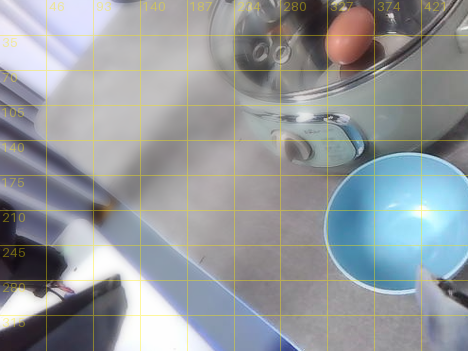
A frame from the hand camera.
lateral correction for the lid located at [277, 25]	0.3 cm right
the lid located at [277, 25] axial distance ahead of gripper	36.4 cm
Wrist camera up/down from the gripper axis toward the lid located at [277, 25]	up
